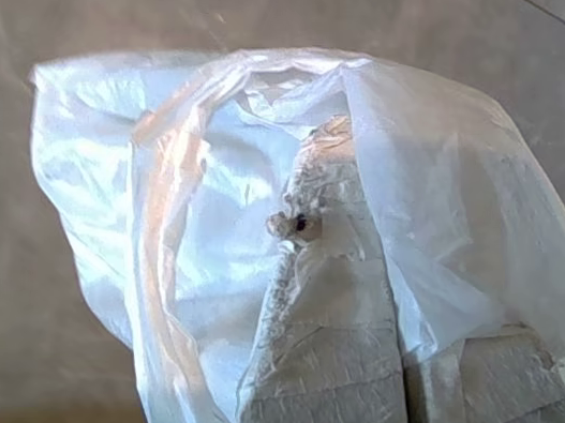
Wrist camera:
Input: What's the distance to the surface at [42, 51] from the camera position?
Output: around 80.7 centimetres
Input: What's the distance from my viewpoint to the surface at [262, 15]?
Output: around 82.6 centimetres
Input: Depth of the surface at [114, 33] from the viewer?
Output: around 81.3 centimetres
Input: What's the distance to the surface at [63, 8] from the camera position?
Output: around 80.9 centimetres
Input: How far away from the viewer does the surface at [43, 49] sit?
Output: around 80.6 centimetres
